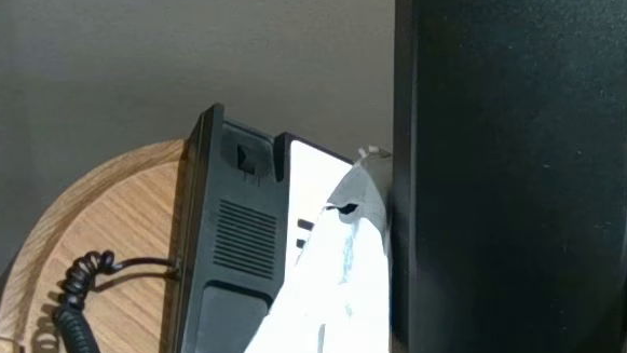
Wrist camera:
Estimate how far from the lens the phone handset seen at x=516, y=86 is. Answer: around 106 mm
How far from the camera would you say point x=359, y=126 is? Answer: around 817 mm
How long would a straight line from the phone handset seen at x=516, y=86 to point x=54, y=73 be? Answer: around 557 mm
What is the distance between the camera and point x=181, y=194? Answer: around 559 mm
